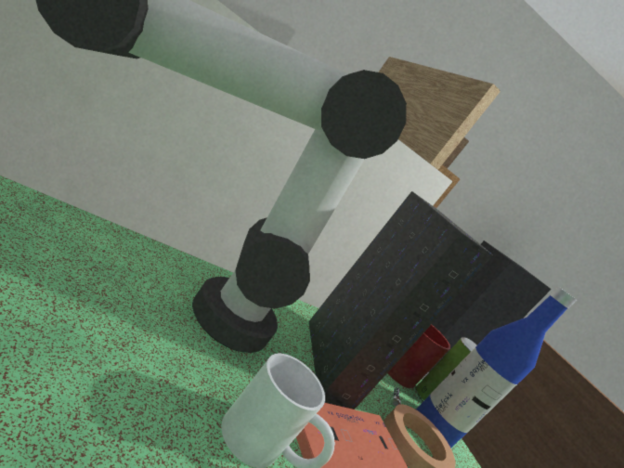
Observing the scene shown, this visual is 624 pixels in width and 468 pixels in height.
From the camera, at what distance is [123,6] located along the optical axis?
360 mm

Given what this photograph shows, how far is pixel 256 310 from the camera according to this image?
0.54 metres

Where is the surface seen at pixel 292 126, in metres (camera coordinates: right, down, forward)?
(-0.041, -0.214, 0.821)

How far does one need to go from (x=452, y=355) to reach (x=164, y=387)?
512 millimetres

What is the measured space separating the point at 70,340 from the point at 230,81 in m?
0.30

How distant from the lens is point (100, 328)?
420 mm

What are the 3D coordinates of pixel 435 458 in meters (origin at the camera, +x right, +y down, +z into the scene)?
(0.180, 0.328, 0.608)

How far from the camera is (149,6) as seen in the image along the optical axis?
382mm

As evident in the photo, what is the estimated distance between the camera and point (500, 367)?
616 millimetres

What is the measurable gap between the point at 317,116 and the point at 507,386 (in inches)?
19.10

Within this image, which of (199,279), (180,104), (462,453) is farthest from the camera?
(180,104)

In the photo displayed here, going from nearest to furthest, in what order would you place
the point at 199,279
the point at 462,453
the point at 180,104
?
the point at 199,279 < the point at 462,453 < the point at 180,104

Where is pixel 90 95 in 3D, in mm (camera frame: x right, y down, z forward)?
(-377, -236, 688)

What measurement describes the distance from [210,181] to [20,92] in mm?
340

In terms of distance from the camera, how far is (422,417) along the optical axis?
2.102 feet

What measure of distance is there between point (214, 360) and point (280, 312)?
21.8 cm

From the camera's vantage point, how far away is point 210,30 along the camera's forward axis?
40.0cm

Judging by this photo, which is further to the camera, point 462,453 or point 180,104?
point 180,104

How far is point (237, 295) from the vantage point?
531 millimetres

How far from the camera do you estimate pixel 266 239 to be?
1.614 feet

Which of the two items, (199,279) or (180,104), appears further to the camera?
(180,104)

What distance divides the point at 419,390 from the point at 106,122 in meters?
0.74

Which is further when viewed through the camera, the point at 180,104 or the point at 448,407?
the point at 180,104
